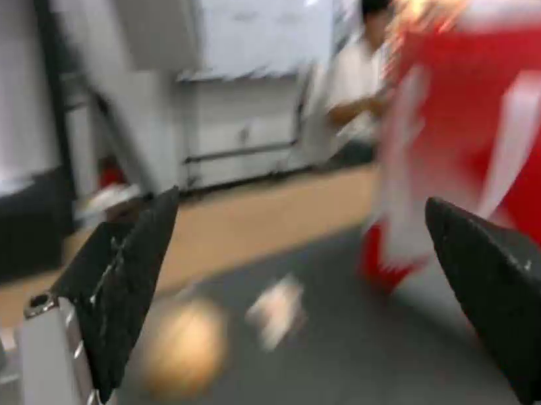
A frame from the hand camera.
Question: Tell me the distance from the camera to the point at [238, 14].
Answer: 113.8 inches

Question: Next: the point at [400, 166] or the point at [315, 350], which is closer to the camera?
Answer: the point at [400, 166]

Question: What's the as-the-crow-flies distance from the point at [238, 14] to the point at [400, 166]?
Answer: 112.8 inches

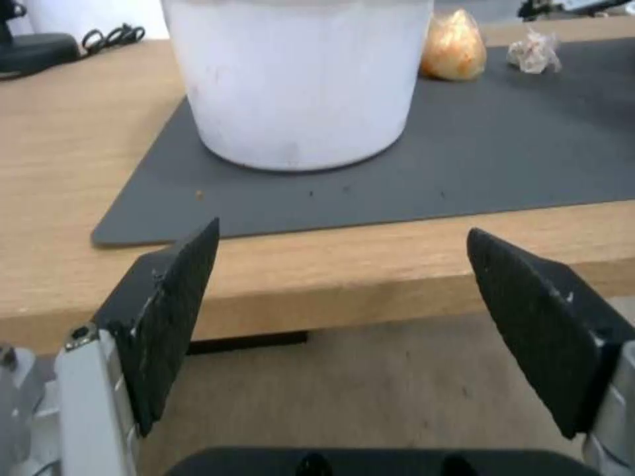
Question: Tell me the distance from the camera to the point at [90, 395].
Answer: 2.5 inches

Question: Next: the point at [598, 405] or the point at [483, 268], which is closer to the camera?
Answer: the point at [598, 405]

Question: What's the as-the-crow-flies distance from the point at [336, 162] to the point at [36, 144]?
Answer: 11.4 inches

